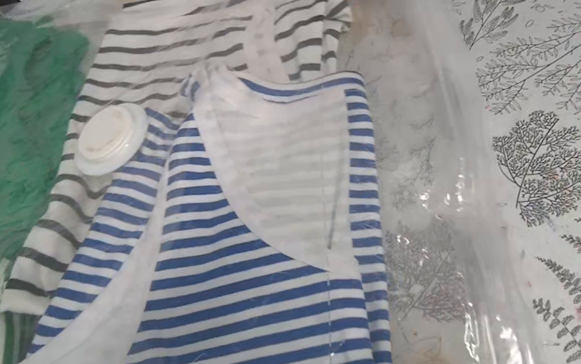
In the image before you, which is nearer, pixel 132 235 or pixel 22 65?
pixel 132 235

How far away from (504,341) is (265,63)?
223 mm

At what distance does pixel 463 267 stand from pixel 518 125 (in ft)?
0.305

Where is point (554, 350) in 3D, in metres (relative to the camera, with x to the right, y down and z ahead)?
(0.125, 0.074, 0.197)

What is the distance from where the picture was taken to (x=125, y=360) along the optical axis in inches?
8.73

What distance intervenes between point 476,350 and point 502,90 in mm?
151

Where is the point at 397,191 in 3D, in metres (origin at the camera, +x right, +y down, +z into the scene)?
(0.064, 0.005, 0.252)

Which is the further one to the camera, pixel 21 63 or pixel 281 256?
pixel 21 63

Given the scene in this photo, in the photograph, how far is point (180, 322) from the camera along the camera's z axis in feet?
0.719

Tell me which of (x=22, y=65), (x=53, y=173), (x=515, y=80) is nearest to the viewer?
(x=515, y=80)

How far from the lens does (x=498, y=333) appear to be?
20.7cm

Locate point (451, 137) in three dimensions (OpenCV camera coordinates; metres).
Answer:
(0.101, -0.026, 0.260)

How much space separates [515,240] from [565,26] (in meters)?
0.155

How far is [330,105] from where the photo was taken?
258 mm

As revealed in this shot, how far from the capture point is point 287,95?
270mm

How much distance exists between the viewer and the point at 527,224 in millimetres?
225

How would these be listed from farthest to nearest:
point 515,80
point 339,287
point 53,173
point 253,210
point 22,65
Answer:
point 22,65, point 53,173, point 515,80, point 253,210, point 339,287

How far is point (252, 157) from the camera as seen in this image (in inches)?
9.90

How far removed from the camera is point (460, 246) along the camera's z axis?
22.9cm

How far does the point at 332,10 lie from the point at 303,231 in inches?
7.24

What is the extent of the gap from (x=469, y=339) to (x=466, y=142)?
10.7cm

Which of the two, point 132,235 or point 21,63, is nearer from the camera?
point 132,235

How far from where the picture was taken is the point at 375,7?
324 millimetres
